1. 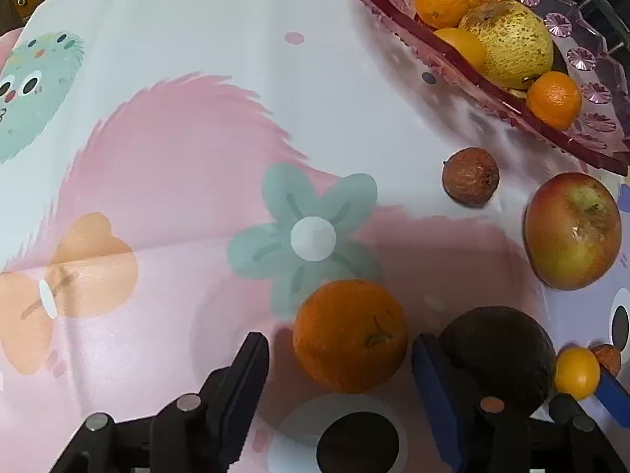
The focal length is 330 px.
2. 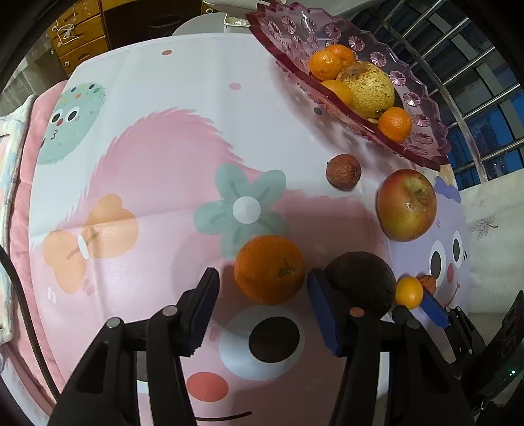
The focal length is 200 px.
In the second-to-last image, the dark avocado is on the right.
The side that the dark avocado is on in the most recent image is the right.
